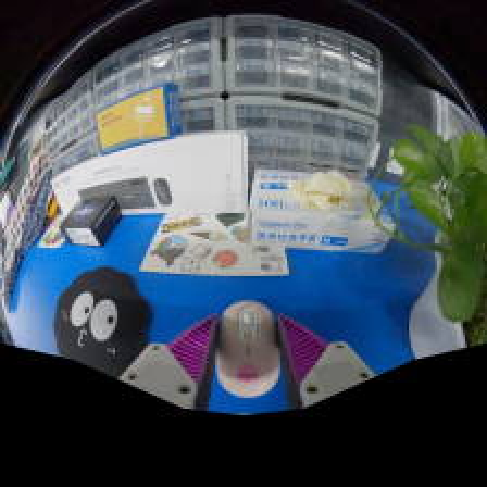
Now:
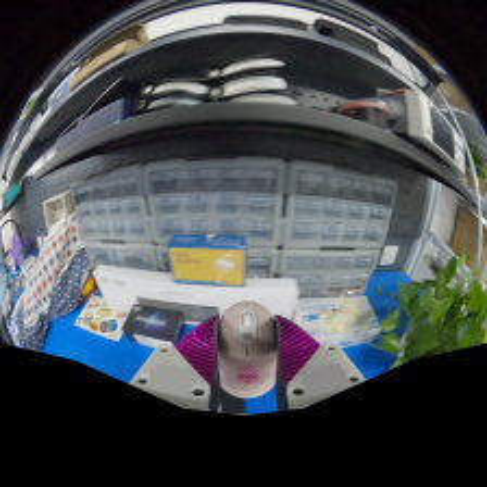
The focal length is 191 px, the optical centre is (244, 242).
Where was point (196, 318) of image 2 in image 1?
[130, 204]
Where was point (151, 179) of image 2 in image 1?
[97, 72]
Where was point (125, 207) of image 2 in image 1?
[77, 106]
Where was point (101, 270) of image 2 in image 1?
[56, 177]
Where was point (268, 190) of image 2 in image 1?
[202, 39]
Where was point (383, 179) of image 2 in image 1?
[355, 37]
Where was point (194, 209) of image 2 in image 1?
[129, 79]
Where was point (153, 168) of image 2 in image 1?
[99, 64]
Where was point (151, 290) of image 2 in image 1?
[87, 175]
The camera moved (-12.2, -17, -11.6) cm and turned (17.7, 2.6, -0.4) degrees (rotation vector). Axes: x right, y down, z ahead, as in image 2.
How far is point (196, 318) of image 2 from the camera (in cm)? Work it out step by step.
Same point in image 1: (130, 204)
Lens distortion: too large to triangulate
Estimated depth ≈ 43.7 cm
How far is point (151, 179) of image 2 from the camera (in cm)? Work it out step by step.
Same point in image 1: (97, 72)
Lens distortion: too large to triangulate
Estimated depth ≈ 34.8 cm
